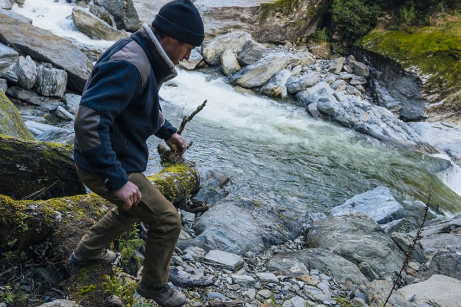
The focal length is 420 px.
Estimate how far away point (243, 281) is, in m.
4.441
